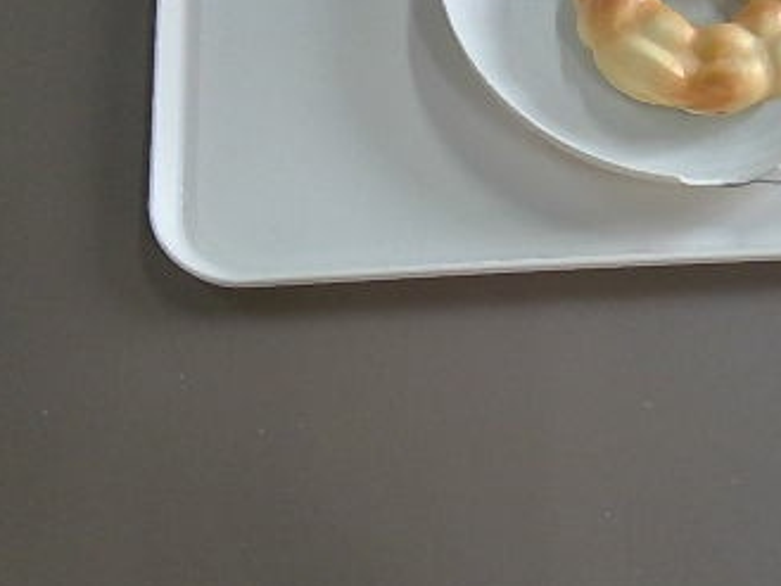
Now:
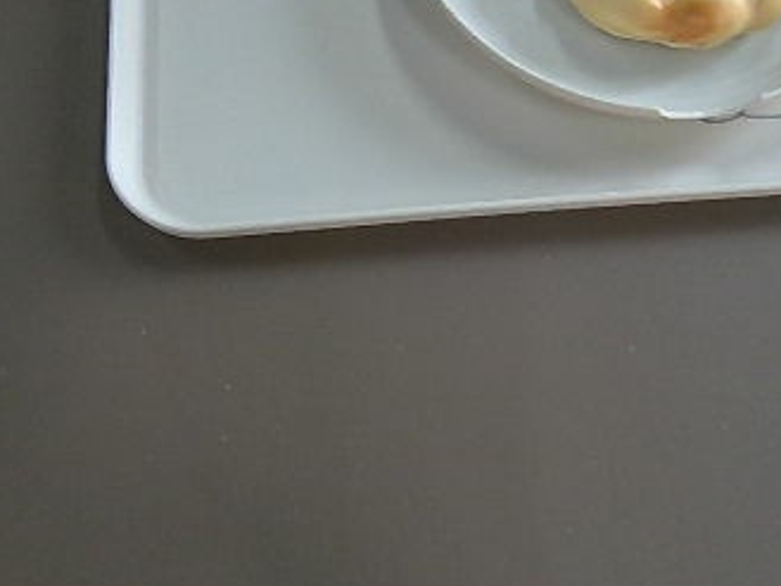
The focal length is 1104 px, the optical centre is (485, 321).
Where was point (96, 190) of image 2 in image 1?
[138, 238]
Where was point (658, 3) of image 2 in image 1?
[680, 72]
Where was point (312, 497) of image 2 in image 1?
[340, 541]
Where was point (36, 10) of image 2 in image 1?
[81, 58]
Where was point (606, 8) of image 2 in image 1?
[630, 75]
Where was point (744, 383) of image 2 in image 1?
[753, 441]
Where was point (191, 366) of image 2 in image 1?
[226, 411]
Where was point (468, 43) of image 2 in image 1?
[497, 103]
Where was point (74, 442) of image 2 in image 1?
[114, 482]
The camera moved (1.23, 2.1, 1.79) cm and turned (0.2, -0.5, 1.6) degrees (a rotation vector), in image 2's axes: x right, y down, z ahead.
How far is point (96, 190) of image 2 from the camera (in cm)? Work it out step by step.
Same point in image 1: (138, 238)
Lens distortion: small
Without the rotation = (138, 238) rotated by (-0.2, 0.5, -1.6) degrees = (147, 252)
Shift in y = 252 - 190 = 62 px
Pixels from centre = 252 - 321 = -69 px
Depth = (focal length · move down - pixels from centre · move ahead) / shift = (1104 · 2.1 - (-69) · 1.79) / 62 = (2318.4 - (-123.51)) / 62 = 2441.91 / 62 = 39.4 cm
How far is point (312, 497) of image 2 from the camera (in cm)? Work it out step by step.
Same point in image 1: (340, 541)
Lens distortion: small
Without the rotation = (340, 541) rotated by (-0.2, 0.5, -1.6) degrees = (356, 549)
Shift in y = 549 - 497 = 52 px
Pixels from centre = 549 - 321 = 228 px
Depth = (focal length · move down - pixels from centre · move ahead) / shift = (1104 · 2.1 - 228 · 1.79) / 52 = (2318.4 - 408.12) / 52 = 1910.28 / 52 = 36.7 cm
